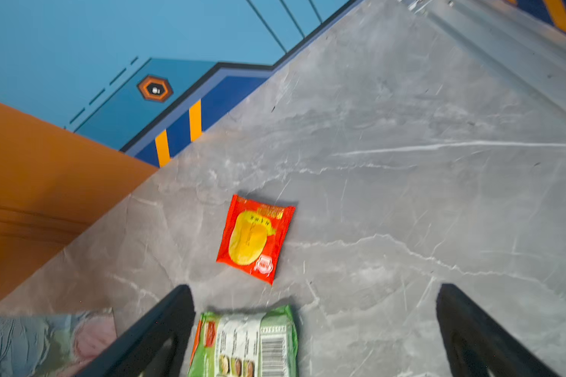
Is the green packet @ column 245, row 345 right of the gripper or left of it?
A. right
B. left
B. left
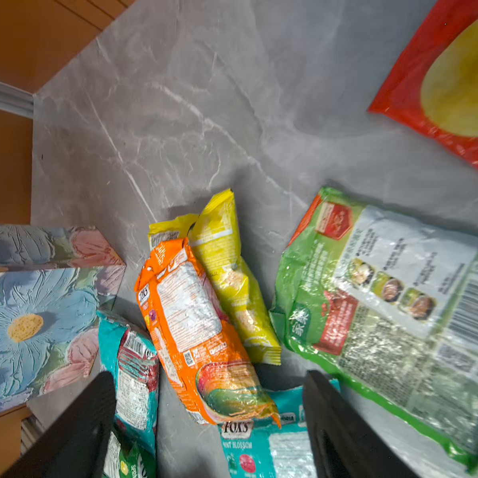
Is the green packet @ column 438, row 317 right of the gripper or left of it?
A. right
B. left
A. right
